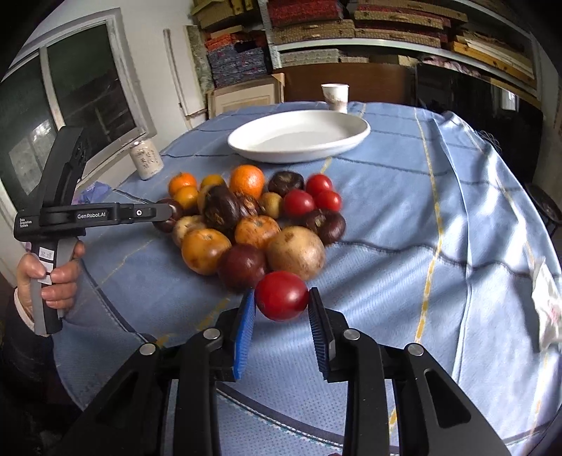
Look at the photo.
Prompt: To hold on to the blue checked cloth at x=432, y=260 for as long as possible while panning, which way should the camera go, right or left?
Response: Right.

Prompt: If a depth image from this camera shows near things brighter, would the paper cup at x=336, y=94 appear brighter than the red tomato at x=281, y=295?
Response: No.

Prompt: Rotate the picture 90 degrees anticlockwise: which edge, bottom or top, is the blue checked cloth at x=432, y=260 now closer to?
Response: Top.

